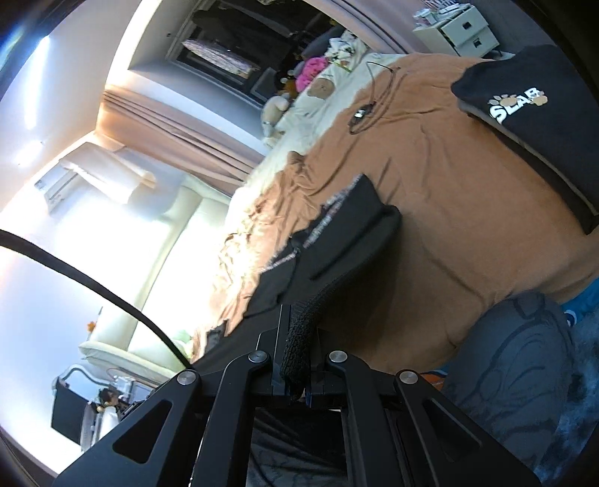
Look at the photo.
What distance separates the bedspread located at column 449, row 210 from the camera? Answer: 24.7 cm
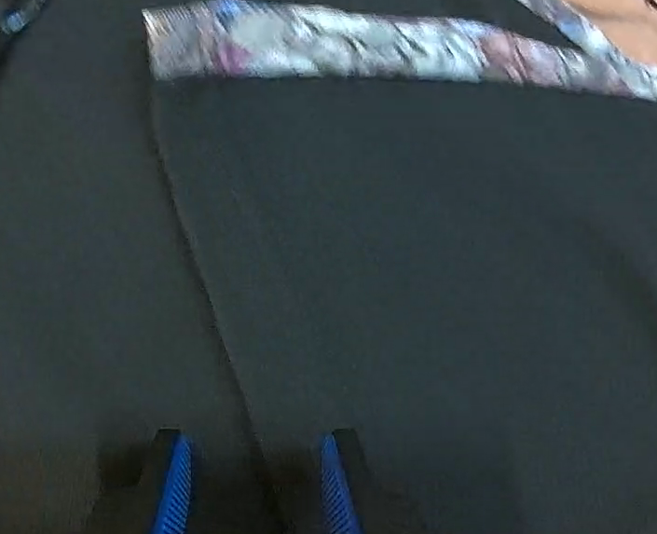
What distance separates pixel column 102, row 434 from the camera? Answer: 11.5 cm
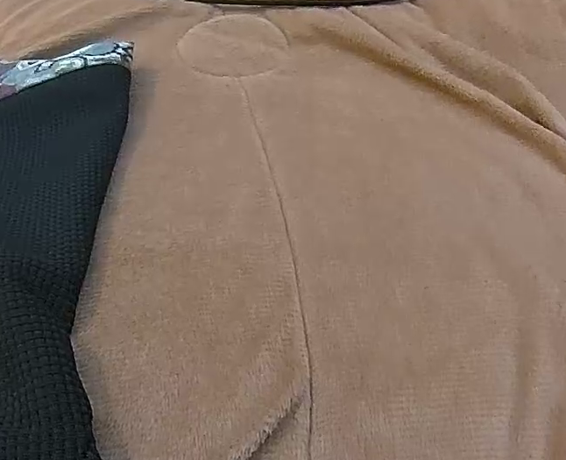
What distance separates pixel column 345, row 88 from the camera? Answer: 22.2 cm
